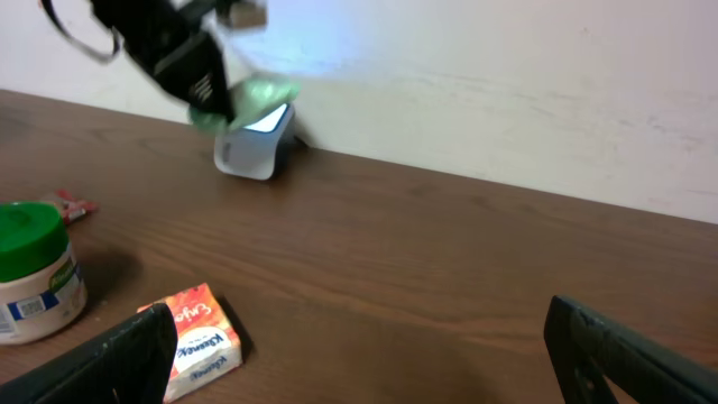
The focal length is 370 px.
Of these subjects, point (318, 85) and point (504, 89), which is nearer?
point (504, 89)

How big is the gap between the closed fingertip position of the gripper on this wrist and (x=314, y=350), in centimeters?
20.6

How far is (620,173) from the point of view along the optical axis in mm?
556

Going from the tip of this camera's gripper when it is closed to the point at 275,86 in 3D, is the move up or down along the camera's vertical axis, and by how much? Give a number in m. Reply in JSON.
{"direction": "up", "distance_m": 0.171}

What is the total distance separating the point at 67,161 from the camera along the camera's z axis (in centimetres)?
49.7

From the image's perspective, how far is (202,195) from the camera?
0.458m

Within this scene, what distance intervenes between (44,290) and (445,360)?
0.293 m

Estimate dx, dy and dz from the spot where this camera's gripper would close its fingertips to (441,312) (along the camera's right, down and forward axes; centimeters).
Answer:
(7.8, 6.7, 23.6)

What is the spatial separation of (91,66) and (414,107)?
59.2cm

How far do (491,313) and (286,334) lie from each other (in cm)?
18.7

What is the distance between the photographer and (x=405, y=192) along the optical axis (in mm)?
530

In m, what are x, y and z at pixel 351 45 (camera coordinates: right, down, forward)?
(-0.006, -0.234, 0.549)

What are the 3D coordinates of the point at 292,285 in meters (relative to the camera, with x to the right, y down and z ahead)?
(-0.059, 0.079, 0.339)

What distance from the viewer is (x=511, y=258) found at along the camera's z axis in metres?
0.417

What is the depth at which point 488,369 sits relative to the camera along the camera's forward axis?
0.284 meters

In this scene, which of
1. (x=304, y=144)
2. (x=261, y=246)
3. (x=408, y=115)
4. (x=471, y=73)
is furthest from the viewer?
(x=304, y=144)

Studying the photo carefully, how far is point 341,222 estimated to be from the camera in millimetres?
442

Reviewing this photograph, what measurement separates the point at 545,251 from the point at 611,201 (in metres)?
0.239

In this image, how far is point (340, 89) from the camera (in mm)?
585

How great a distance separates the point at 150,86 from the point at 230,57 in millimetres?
176

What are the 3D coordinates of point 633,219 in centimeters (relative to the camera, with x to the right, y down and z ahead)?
(41.4, 2.8, 53.8)

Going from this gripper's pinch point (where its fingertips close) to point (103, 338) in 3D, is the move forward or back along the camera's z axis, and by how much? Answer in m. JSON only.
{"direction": "back", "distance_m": 0.022}

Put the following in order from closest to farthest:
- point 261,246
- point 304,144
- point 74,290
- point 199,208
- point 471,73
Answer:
point 74,290 < point 261,246 < point 199,208 < point 471,73 < point 304,144

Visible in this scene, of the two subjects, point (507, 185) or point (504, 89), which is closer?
point (504, 89)

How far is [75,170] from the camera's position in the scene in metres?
0.478

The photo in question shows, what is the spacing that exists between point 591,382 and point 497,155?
0.542 meters
